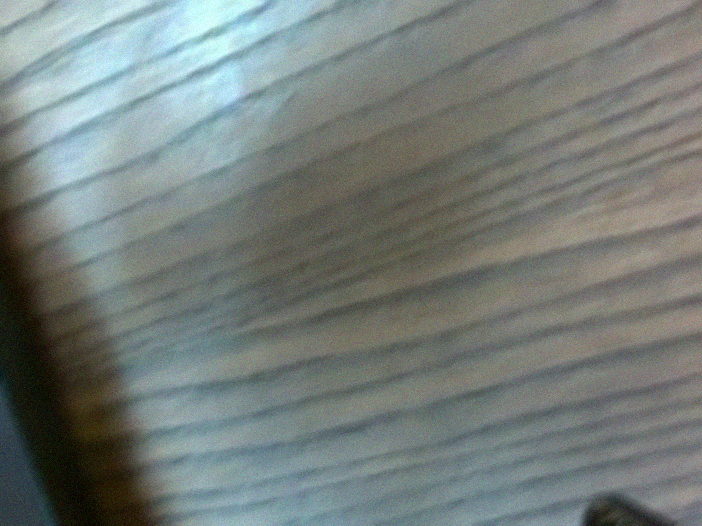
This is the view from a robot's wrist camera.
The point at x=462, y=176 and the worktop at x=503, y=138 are 1.2 cm apart.
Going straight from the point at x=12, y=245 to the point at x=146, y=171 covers 3.8 cm.
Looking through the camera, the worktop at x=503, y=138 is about 20.6 cm away.
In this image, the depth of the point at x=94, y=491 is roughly 21.8 cm.
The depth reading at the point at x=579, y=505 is 22.6 cm.
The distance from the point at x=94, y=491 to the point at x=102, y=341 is 4.0 cm.
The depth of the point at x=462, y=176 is 20.7 cm.
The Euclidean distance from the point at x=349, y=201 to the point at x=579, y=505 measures 8.9 cm.
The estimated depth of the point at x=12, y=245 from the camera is 20.3 cm.
